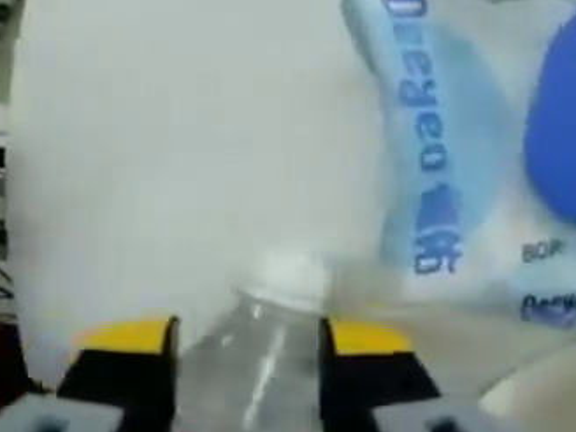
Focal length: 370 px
Prompt: Point to the white cap.
Response: (278, 274)

